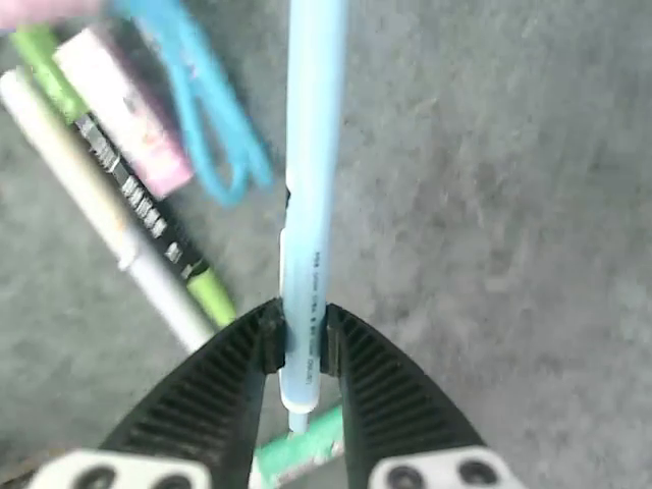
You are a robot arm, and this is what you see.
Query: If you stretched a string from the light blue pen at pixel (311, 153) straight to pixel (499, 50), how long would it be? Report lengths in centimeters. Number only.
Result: 12.2
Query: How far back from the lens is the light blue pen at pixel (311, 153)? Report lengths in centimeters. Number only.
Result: 10.6
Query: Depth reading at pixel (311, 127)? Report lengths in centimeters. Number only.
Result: 10.3
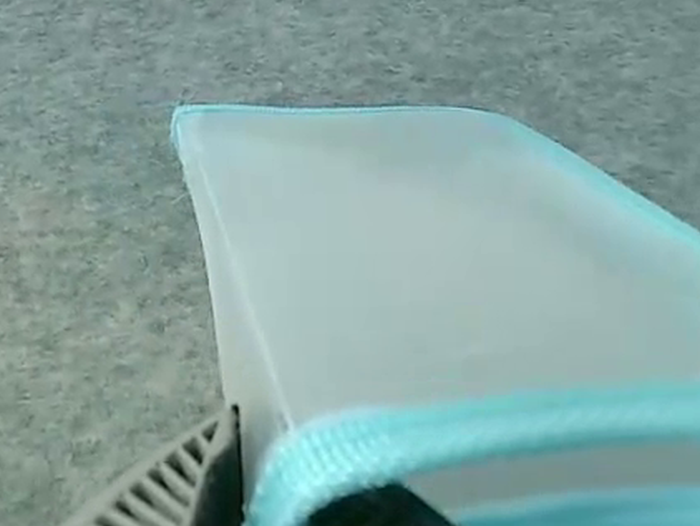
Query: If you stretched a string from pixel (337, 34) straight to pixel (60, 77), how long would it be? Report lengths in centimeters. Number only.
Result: 12.1
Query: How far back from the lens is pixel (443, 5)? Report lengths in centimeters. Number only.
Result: 35.7
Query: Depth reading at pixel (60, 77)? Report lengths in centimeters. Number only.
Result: 31.5
